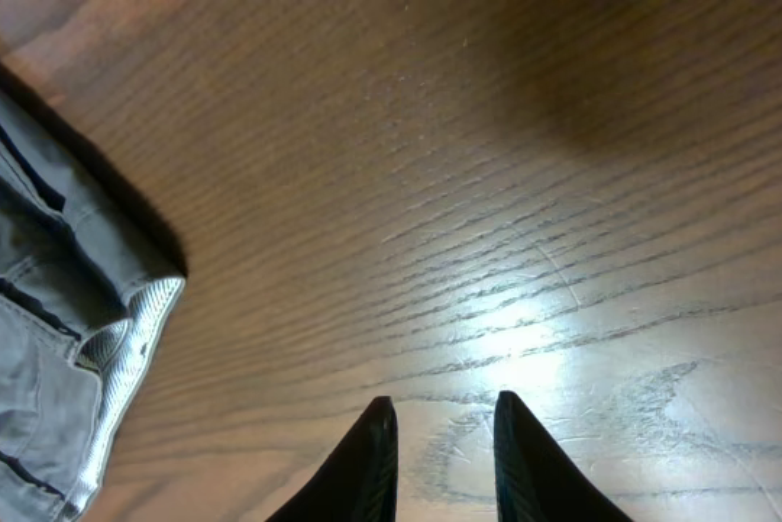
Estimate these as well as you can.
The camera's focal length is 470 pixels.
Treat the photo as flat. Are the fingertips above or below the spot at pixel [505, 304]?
below
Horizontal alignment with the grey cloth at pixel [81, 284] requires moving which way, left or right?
left
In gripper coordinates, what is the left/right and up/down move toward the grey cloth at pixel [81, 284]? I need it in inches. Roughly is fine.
left by 6 and down by 1
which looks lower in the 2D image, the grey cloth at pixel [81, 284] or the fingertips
the fingertips
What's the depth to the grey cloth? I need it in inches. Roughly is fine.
8
